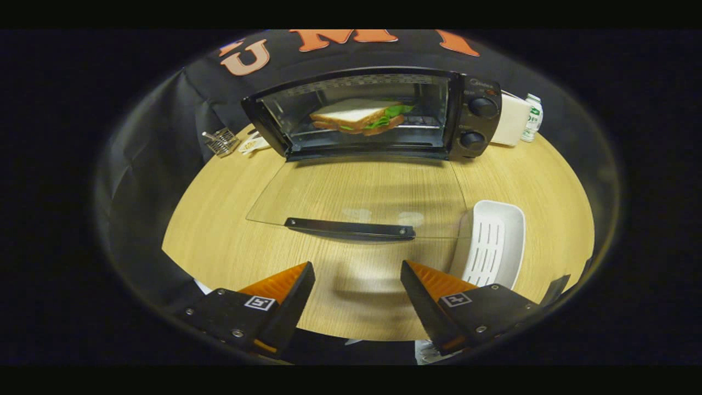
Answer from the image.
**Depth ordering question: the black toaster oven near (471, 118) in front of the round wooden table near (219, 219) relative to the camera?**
yep

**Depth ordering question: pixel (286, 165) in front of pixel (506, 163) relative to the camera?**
nope

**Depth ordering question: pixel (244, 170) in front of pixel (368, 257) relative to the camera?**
nope

